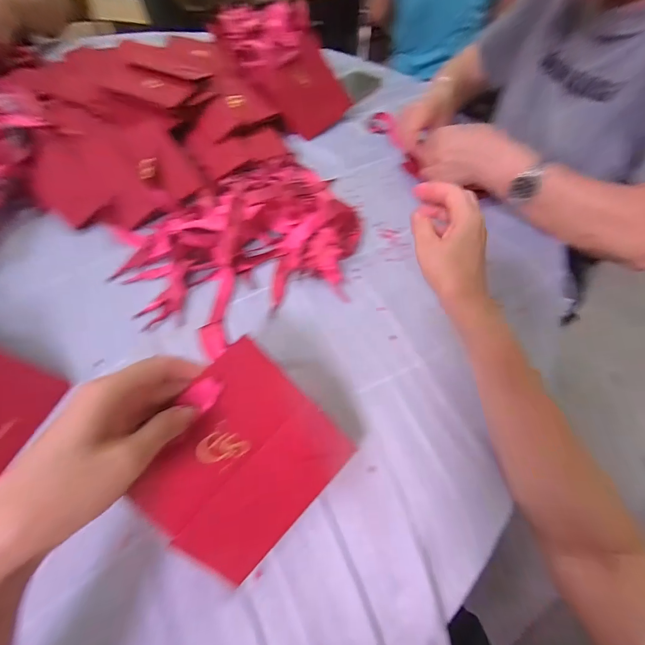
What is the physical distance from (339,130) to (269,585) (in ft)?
2.198

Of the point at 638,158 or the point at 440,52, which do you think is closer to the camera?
the point at 638,158

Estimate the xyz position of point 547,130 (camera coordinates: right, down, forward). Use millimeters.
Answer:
(337, -287, 453)

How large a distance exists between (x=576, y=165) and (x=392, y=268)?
12.38 inches

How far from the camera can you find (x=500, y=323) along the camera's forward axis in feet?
0.836

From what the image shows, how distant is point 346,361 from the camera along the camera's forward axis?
1.096 ft

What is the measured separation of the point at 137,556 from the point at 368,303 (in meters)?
0.323

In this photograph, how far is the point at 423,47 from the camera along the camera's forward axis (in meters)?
1.098

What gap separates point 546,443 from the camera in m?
0.246

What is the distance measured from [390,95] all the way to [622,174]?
19.52 inches

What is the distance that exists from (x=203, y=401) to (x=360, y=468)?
156 mm

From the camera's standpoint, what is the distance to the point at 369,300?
0.381 metres

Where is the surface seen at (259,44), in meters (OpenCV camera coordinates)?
(-0.110, -0.483, 0.527)

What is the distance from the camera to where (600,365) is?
163.6 centimetres

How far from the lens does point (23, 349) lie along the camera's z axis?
0.337 m

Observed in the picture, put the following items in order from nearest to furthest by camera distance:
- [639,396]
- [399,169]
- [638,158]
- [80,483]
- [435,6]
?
1. [80,483]
2. [638,158]
3. [399,169]
4. [435,6]
5. [639,396]

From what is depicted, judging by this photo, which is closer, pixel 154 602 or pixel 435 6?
pixel 154 602

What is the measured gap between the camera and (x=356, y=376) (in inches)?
12.74

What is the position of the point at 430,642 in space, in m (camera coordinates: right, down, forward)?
(0.077, 0.228, 0.217)

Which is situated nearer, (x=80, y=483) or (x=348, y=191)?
(x=80, y=483)

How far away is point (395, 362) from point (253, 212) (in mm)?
273

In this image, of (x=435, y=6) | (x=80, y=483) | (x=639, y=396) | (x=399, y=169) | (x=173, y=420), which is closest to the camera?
(x=80, y=483)

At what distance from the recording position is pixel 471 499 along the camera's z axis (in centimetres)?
26.5
